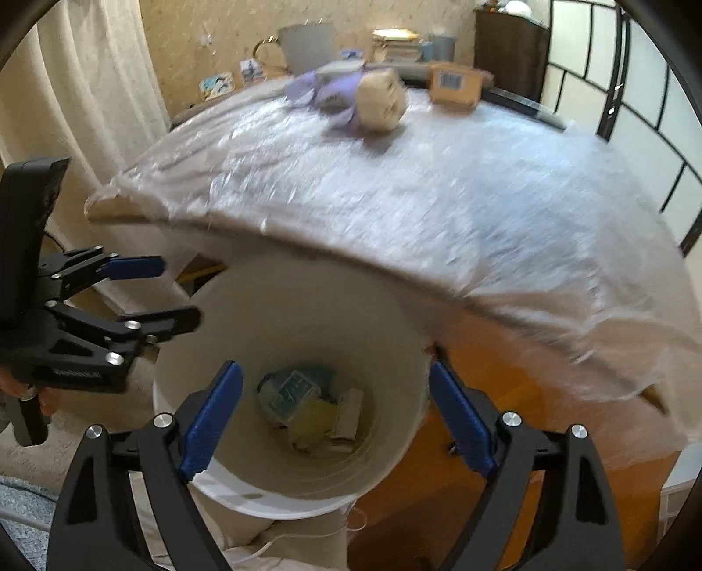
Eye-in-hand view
which of the spot at pixel (229, 80) and the spot at pixel (556, 302) does the camera see from farther away
the spot at pixel (229, 80)
What depth does the camera see the spot at pixel (485, 336) at? (Unit: cm)
10.8 centimeters
How far off is the spot at pixel (309, 189) from whoever took this picture? (Unit: cm)
15.2 centimeters
Find which of the spot at pixel (527, 135) and the spot at pixel (487, 321) lies farther from the camera.
the spot at pixel (527, 135)
